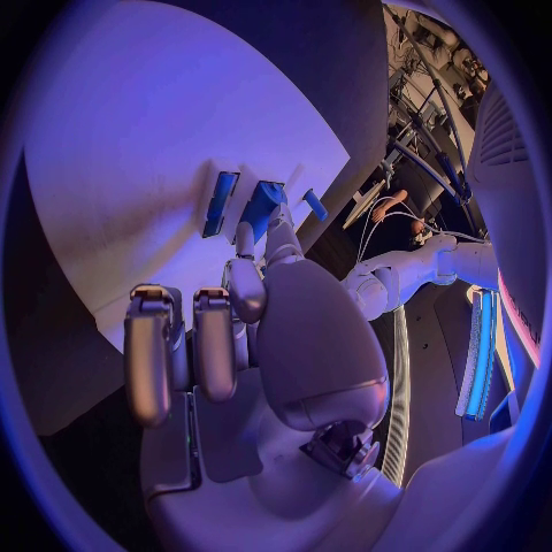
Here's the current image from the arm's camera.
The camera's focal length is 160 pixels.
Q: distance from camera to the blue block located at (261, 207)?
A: The depth is 127 millimeters.
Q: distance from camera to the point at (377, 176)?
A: The depth is 1191 millimeters.
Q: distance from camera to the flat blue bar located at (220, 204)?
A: The depth is 114 millimeters.
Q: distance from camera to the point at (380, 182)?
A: The depth is 1177 millimeters.
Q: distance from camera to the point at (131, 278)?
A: The depth is 105 millimeters.
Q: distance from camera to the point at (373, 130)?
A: The depth is 226 millimeters.
